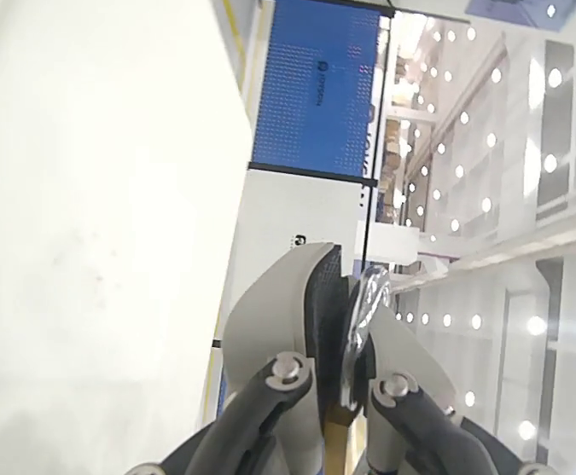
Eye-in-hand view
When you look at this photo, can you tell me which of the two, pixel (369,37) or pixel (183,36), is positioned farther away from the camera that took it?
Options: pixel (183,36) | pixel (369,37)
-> pixel (369,37)
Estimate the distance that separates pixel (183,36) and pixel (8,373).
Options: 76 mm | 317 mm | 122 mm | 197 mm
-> 317 mm
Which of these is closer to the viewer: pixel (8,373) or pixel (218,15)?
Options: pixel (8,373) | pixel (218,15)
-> pixel (8,373)
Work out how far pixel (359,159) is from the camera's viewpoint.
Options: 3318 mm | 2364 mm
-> 3318 mm
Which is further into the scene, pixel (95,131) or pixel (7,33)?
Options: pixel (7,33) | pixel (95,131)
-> pixel (95,131)
